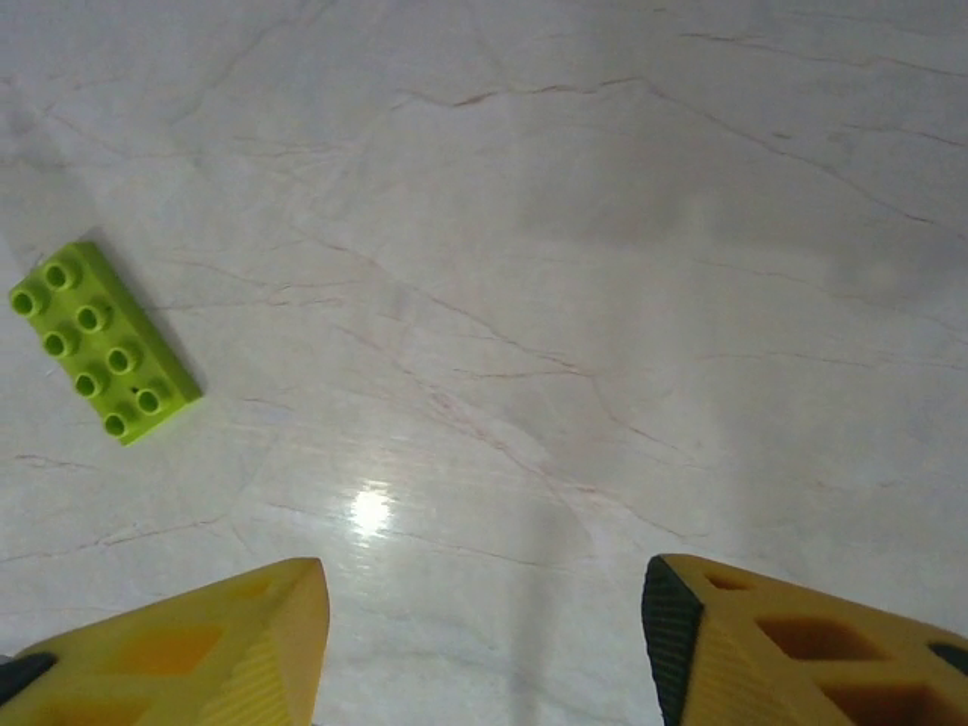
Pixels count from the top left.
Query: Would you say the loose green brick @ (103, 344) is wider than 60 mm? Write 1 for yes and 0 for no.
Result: 0
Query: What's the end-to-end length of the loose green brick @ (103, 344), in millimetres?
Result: 62 mm.
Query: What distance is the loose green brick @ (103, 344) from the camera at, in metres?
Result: 0.195 m.
